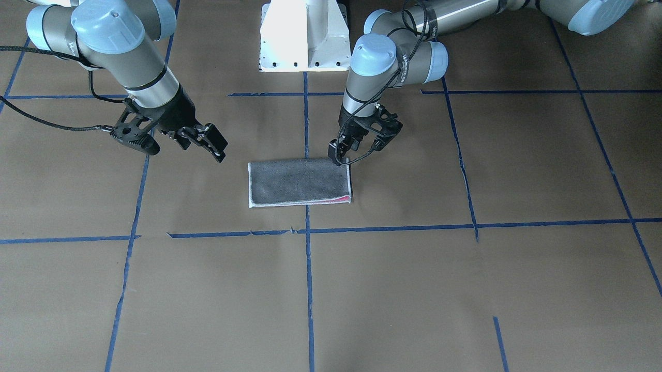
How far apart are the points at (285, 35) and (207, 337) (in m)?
0.827
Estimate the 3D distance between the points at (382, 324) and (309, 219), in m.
0.283
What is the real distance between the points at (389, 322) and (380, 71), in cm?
51.1
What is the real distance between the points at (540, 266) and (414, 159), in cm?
38.3
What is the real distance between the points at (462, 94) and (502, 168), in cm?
24.7
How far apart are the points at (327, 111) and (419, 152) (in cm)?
27.0
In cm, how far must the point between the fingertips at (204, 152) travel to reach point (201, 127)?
11.2
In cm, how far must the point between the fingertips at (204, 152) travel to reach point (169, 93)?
19.0
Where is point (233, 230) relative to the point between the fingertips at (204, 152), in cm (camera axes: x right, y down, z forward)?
3.5, 17.2, 9.1
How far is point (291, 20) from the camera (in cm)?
96.5
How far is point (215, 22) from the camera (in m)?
1.088
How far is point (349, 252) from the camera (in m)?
0.816
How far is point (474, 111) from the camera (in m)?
1.003
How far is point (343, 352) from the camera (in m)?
0.731
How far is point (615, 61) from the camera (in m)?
1.108
